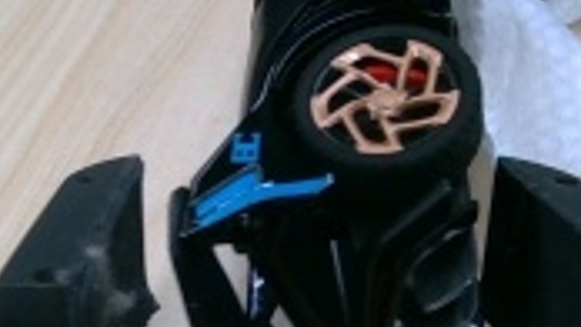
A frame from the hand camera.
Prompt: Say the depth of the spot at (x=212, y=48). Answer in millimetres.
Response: 195 millimetres

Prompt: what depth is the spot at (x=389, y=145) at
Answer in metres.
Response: 0.078 metres

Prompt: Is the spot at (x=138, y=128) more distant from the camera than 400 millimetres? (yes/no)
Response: no

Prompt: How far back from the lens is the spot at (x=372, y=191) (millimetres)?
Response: 79 millimetres

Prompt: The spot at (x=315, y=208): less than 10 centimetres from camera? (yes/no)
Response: yes

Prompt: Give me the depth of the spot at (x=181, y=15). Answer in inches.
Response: 8.1 inches

